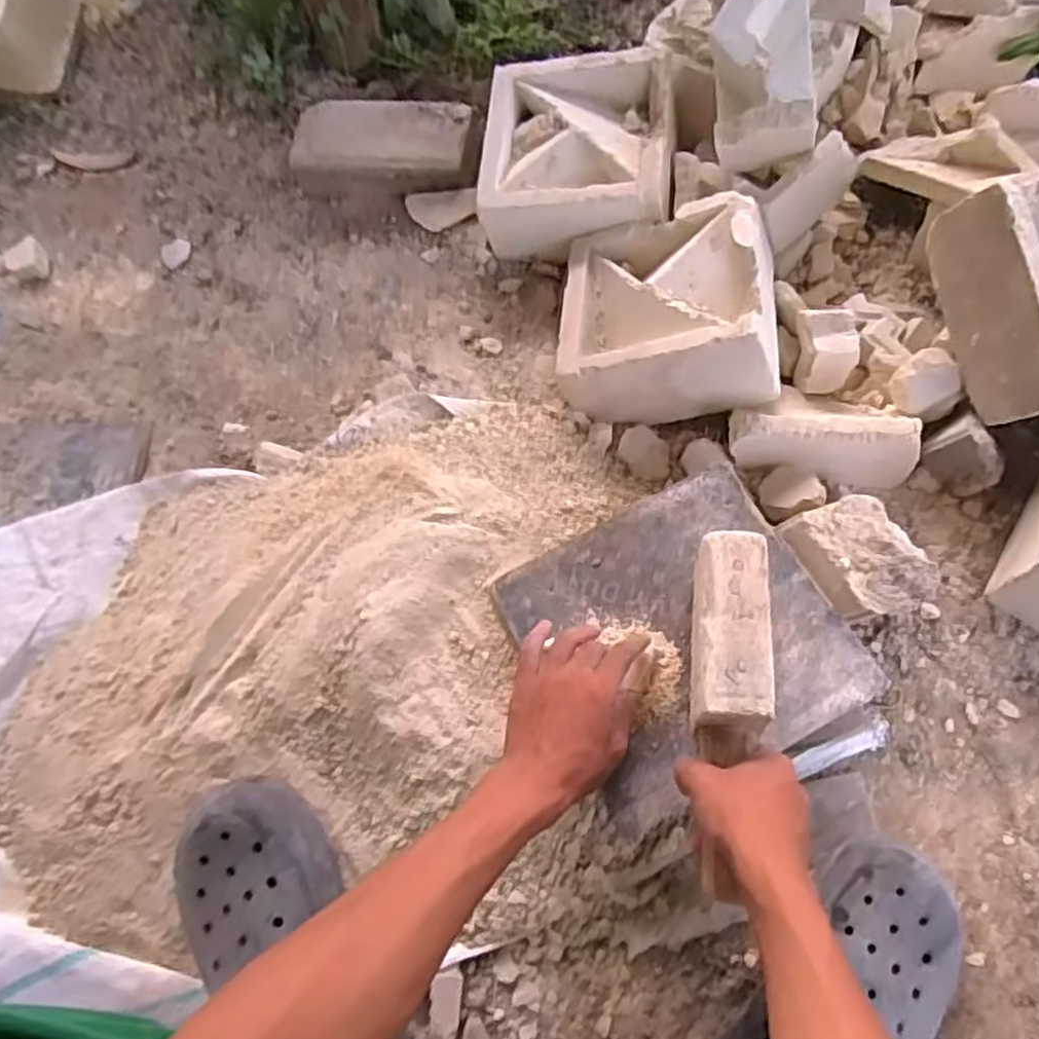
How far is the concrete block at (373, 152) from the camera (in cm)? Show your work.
Edges: (290, 147), (479, 146)
Actual span ~ 22.9 cm
Span in pixels = sqrt((479 - 290)**2 + (147 - 146)**2) = 189 px
Focal length ~ 760 px
Distance = focal length * actual span / span in pixels = 760 * 22.9 / 189 = 92.1 cm
